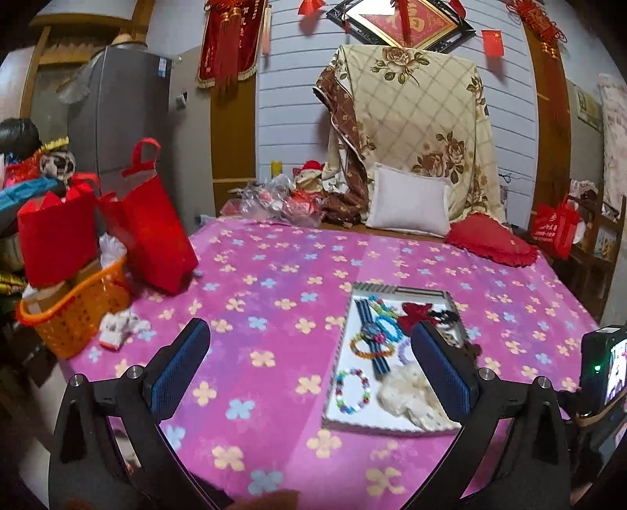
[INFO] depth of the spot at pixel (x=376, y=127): 105 centimetres.
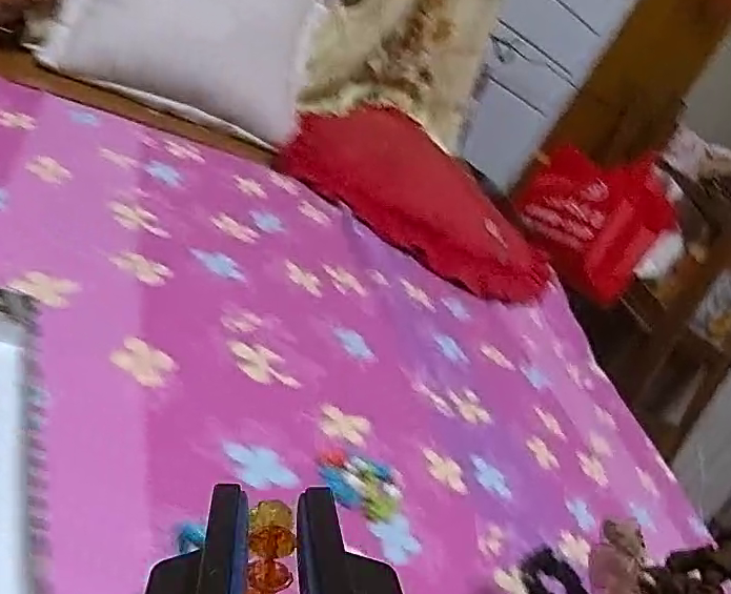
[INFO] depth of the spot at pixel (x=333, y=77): 111 centimetres.
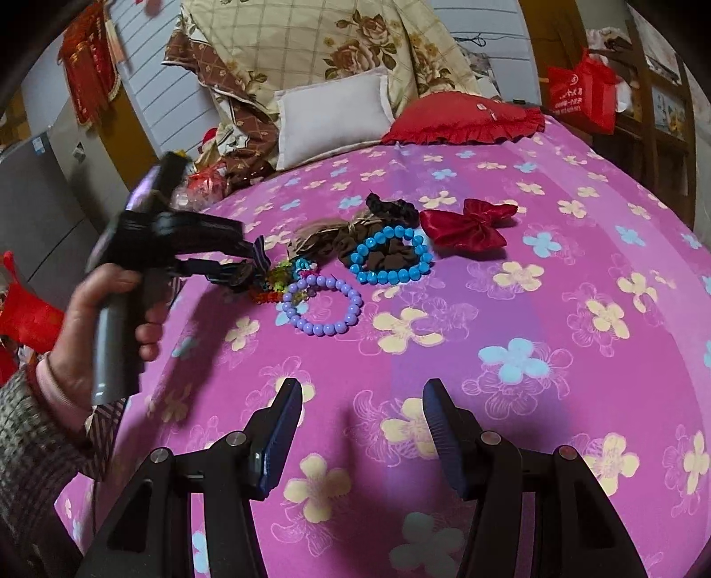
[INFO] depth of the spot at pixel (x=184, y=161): 19 centimetres.
